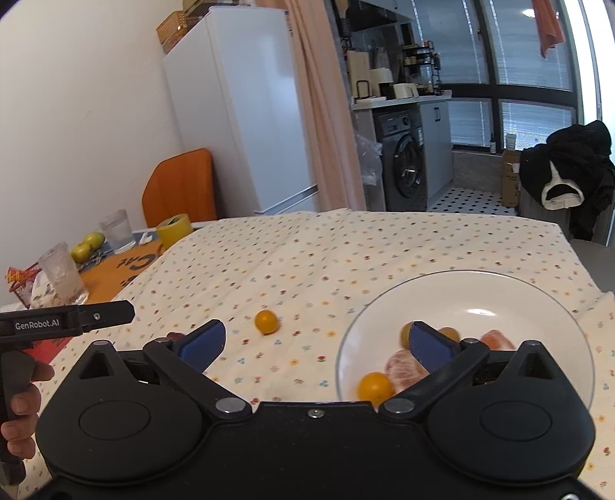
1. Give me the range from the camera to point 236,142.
97.2 cm from the camera.
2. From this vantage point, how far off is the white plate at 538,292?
Its depth is about 20.5 cm.
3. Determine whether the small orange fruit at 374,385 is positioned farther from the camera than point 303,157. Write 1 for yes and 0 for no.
0
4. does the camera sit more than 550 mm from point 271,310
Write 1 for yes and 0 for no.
0
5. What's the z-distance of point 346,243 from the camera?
The depth is 42.0 cm.
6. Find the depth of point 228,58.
Somewhere near 82.2 cm.
